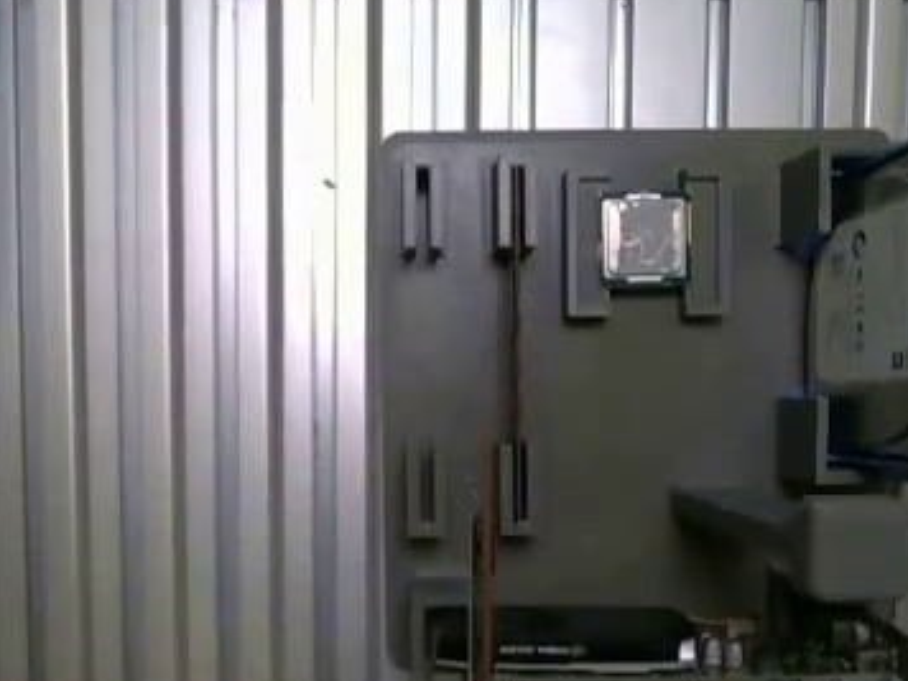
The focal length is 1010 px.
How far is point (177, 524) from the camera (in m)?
0.414
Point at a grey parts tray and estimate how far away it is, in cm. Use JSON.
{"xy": [654, 378], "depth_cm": 40.6}
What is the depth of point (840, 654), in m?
0.347
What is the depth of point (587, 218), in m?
0.392
